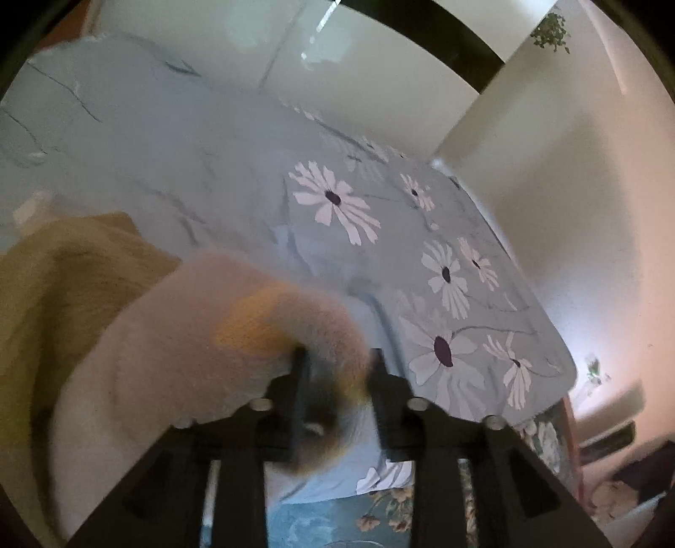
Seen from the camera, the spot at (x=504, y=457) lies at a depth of 0.048 m.
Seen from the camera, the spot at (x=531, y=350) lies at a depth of 0.500 m.
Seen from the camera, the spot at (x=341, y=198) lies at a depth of 0.536 m.
